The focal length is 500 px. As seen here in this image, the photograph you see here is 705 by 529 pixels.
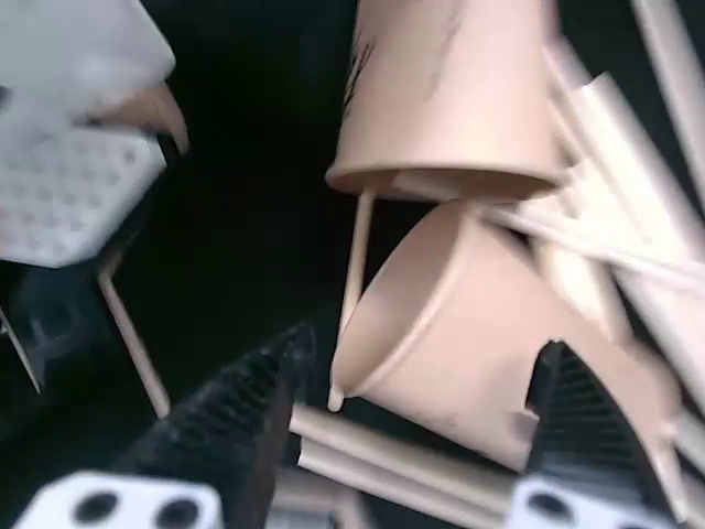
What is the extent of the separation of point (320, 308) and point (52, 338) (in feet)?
0.355

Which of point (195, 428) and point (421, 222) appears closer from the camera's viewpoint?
point (195, 428)

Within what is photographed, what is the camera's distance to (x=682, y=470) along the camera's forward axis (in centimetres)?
21.4

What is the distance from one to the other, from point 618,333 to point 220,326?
159 millimetres

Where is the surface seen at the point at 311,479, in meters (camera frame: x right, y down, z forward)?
(-0.015, 0.094, 0.213)

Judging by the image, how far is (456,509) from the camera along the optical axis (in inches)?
8.54

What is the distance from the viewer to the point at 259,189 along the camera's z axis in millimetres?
190

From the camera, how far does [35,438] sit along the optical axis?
0.689 ft

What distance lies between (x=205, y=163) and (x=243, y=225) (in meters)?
0.027

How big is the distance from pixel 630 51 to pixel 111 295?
215 mm

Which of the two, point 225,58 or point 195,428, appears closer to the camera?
point 195,428

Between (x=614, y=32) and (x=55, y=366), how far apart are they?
0.814ft

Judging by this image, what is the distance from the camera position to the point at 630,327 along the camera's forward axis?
7.87 inches

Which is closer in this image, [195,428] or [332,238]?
[195,428]

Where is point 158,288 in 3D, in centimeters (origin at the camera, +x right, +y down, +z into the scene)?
(-7.4, 1.2, 19.7)

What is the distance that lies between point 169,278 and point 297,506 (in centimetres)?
11.1

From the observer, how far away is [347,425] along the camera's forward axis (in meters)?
0.209

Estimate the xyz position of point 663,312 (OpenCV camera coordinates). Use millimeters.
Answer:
(125, 21, 198)

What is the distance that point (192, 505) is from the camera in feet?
0.243

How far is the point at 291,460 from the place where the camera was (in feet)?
0.694

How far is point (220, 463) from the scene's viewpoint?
0.085 metres
